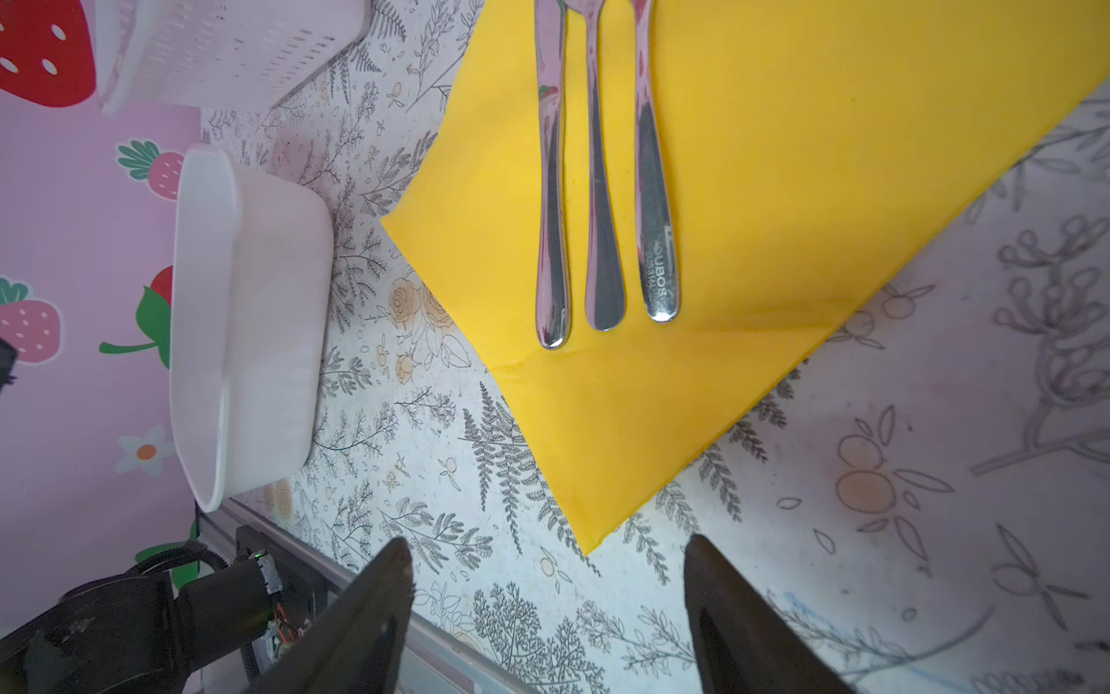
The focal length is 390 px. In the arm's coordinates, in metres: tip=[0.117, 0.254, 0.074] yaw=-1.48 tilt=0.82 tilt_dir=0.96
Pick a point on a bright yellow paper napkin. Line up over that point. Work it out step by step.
Bright yellow paper napkin: pixel (846, 117)
Spot straight below the gripper: (636, 497)
Error right in the picture ≈ 0.058 m
Error up in the picture ≈ 0.108 m
Picture right, in the arm's axes = (cos(yaw), sin(yaw)) = (cos(-1.48), sin(-1.48)) = (0.091, -0.996)
Picture up, in the arm's axes = (-sin(yaw), cos(yaw)) = (0.996, 0.091)
Move = error right × picture right + error up × picture up = 0.058 × (0.091, -0.996) + 0.108 × (0.996, 0.091) = (0.113, -0.048) m
Goal = tip + move = (0.117, 0.254) + (0.113, -0.048) = (0.230, 0.206) m
Distance to move = √(0.113² + (-0.048)²) = 0.123 m
Lined up before moving (within 0.02 m)? 0.123 ≥ 0.02, so no
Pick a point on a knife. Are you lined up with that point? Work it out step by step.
Knife: pixel (552, 292)
Spot straight below the gripper: (636, 497)
Error right in the picture ≈ -0.042 m
Error up in the picture ≈ 0.070 m
Picture right, in the arm's axes = (cos(yaw), sin(yaw)) = (cos(-1.48), sin(-1.48)) = (0.091, -0.996)
Picture up, in the arm's axes = (-sin(yaw), cos(yaw)) = (0.996, 0.091)
Move = error right × picture right + error up × picture up = -0.042 × (0.091, -0.996) + 0.070 × (0.996, 0.091) = (0.066, 0.048) m
Goal = tip + move = (0.117, 0.254) + (0.066, 0.048) = (0.183, 0.302) m
Distance to move = √(0.066² + 0.048²) = 0.082 m
Lined up (within 0.02 m)? 0.082 ≥ 0.02, so no
